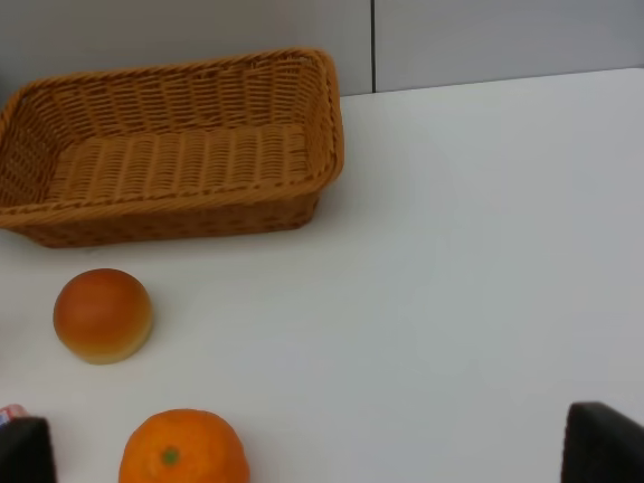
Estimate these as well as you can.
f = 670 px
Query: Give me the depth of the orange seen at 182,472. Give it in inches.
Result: 14.0 inches
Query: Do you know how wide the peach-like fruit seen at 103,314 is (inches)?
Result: 2.6 inches
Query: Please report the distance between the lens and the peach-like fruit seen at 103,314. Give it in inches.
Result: 17.7 inches
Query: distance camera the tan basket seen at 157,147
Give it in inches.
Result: 25.1 inches
